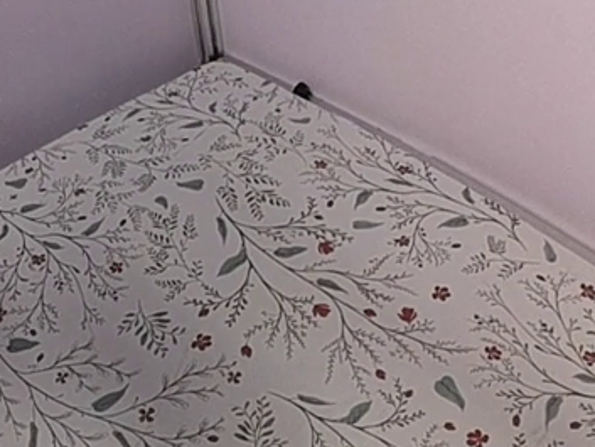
The distance between the lens and pixel (x=101, y=383) is 44 cm.
The distance between the lens and pixel (x=526, y=437) is 39 cm.
The distance between the lens and pixel (x=589, y=444) is 38 cm.
